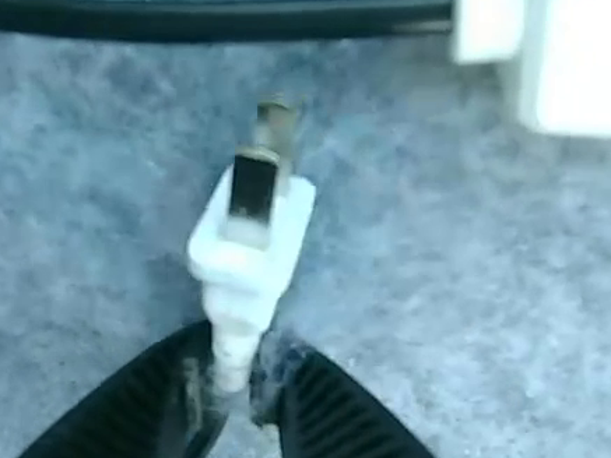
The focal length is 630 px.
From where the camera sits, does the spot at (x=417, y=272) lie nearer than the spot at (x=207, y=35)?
no

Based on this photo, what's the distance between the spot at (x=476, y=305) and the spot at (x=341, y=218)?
2.9 cm

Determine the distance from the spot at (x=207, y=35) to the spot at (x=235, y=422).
7.6 cm

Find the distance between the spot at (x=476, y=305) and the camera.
11.1 cm

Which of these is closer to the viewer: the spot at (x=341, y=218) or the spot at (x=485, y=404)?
the spot at (x=341, y=218)

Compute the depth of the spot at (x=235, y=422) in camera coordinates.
12.4 cm

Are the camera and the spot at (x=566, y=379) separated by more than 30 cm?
no

